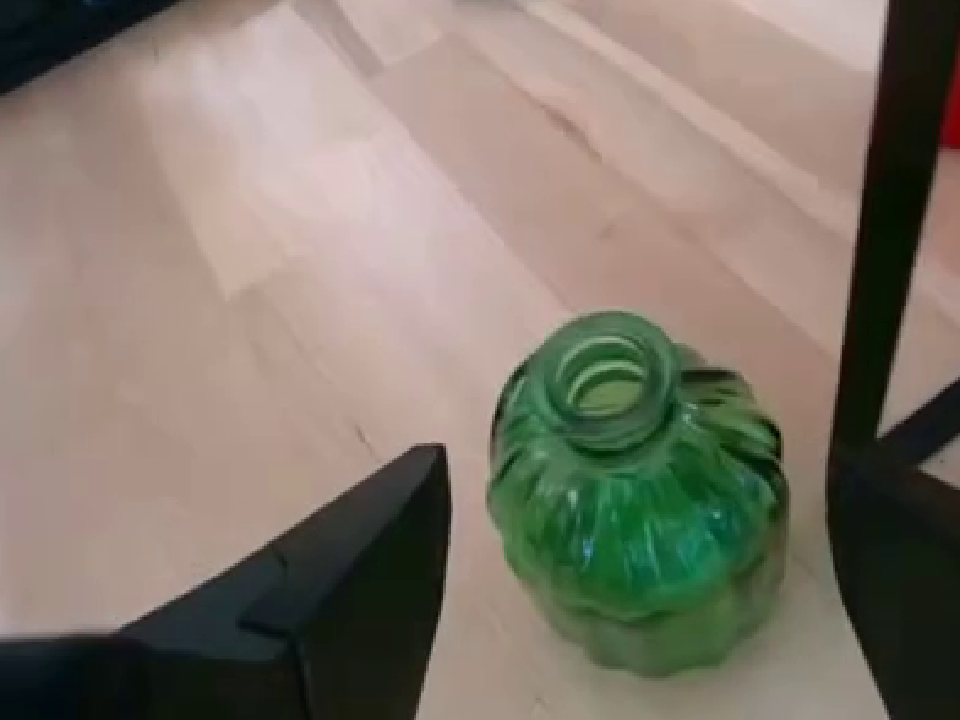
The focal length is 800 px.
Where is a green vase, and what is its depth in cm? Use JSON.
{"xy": [637, 488], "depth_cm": 14.9}
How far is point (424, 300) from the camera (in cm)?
27.1
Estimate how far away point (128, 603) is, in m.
0.227
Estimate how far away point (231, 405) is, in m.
0.262
